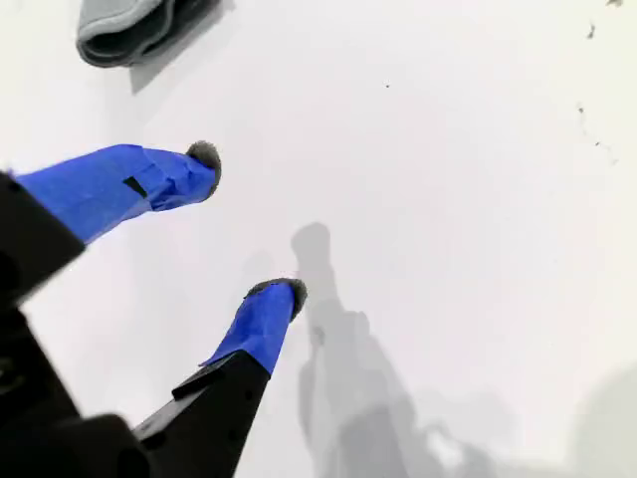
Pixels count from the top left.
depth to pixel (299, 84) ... 202 millimeters.
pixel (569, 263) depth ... 129 millimeters.
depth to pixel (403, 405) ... 160 millimeters.
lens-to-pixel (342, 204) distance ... 183 millimeters.
